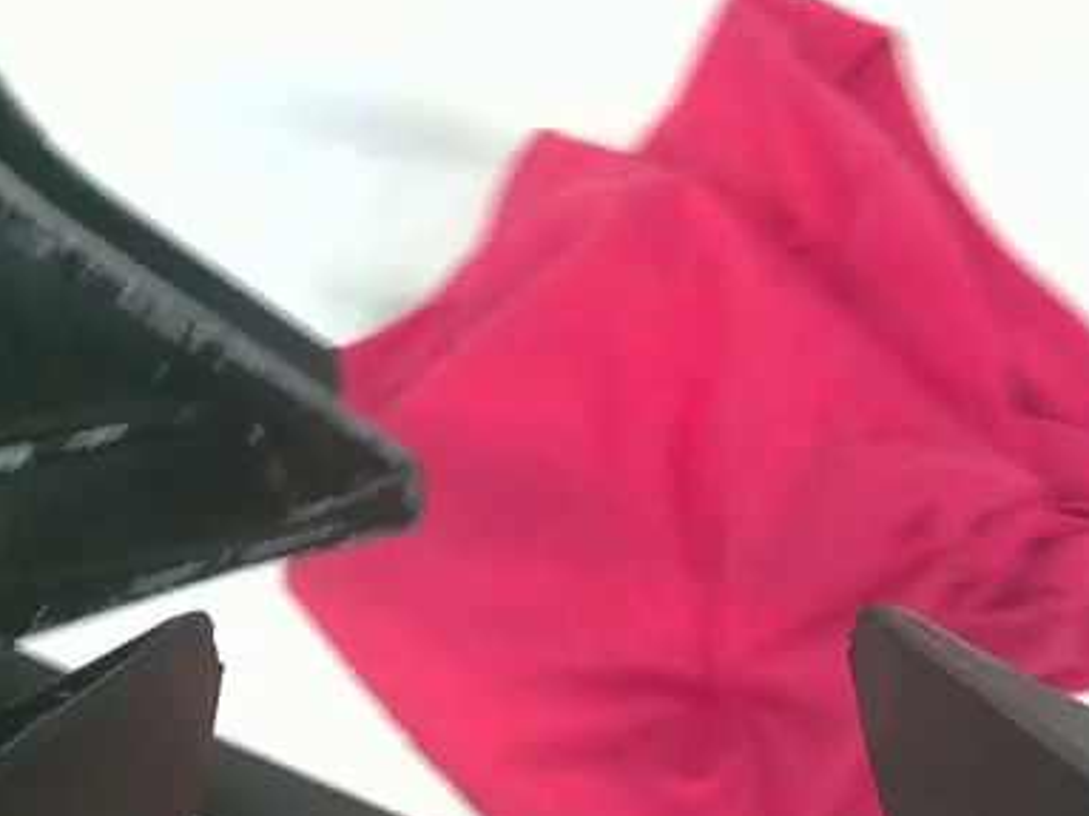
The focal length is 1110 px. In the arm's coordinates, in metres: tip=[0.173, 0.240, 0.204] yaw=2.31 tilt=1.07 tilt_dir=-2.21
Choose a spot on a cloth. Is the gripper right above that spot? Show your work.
Cloth: pixel (737, 390)
Going straight down, the gripper lands at: (753, 628)
Gap right in the picture ≈ -0.002 m
Gap up in the picture ≈ 0.069 m
Picture right, in the arm's axes = (cos(yaw), sin(yaw)) = (cos(2.31), sin(2.31)) = (-0.674, 0.739)
Picture up, in the arm's axes = (-sin(yaw), cos(yaw)) = (-0.739, -0.674)
Move = gap right × picture right + gap up × picture up = -0.002 × (-0.674, 0.739) + 0.069 × (-0.739, -0.674) = (-0.050, -0.048) m
New position = tip + move = (0.173, 0.240) + (-0.050, -0.048) = (0.123, 0.192) m
Distance to move = √((-0.050)² + (-0.048)²) = 0.069 m
Lined up (within 0.02 m)? 0.069 ≥ 0.02, so no
